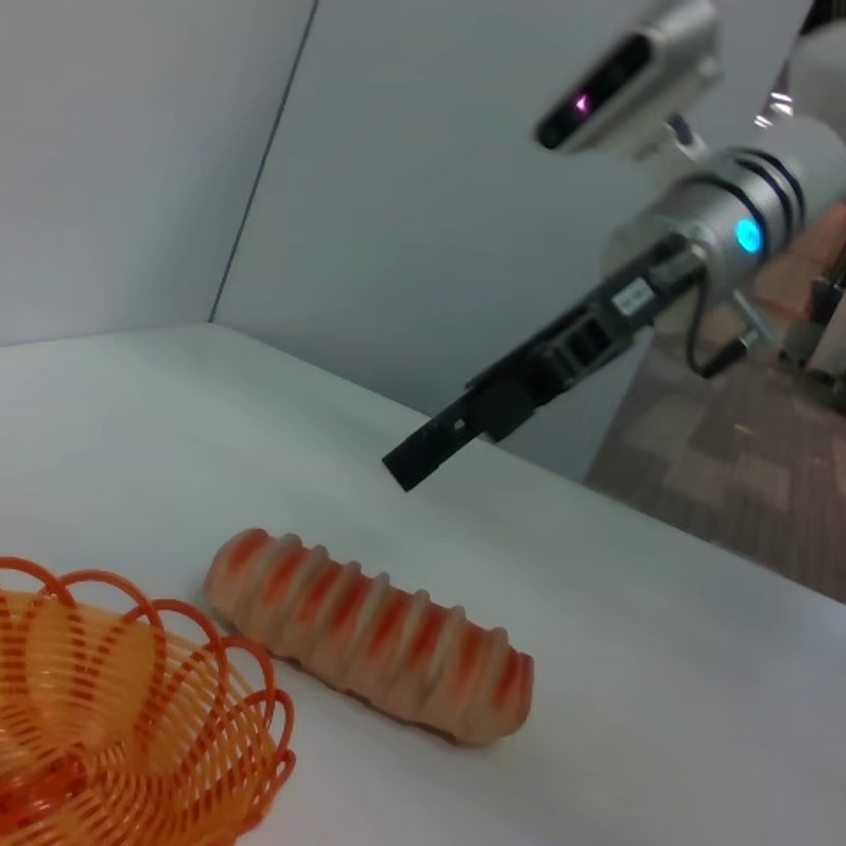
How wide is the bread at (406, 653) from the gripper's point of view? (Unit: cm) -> approx. 4.6 cm
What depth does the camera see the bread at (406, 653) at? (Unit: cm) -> approx. 41.6 cm
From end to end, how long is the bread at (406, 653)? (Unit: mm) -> approx. 137 mm
